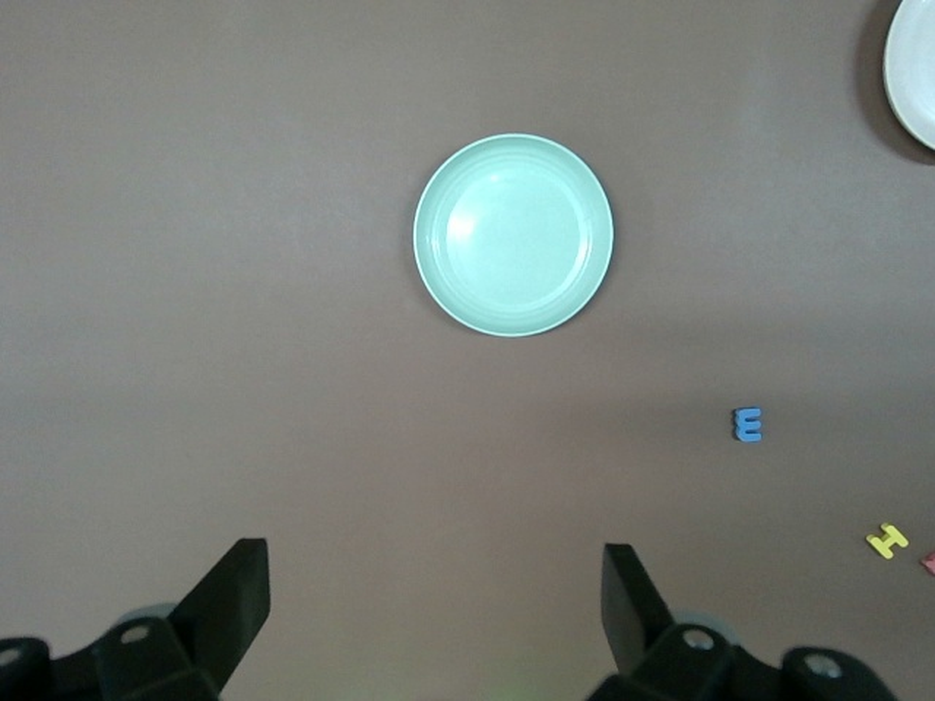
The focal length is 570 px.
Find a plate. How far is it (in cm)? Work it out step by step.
Pixel: (514, 225)
Endpoints: (513, 135), (513, 335)
Apparent size = 335 - 135 = 200 px
True size ≈ 19.9 cm
Distance = focal length × true size / apparent size = 570 × 19.9 / 200 = 56.7 cm
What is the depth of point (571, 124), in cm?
57.2
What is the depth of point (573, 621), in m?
0.665
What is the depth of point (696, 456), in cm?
62.4
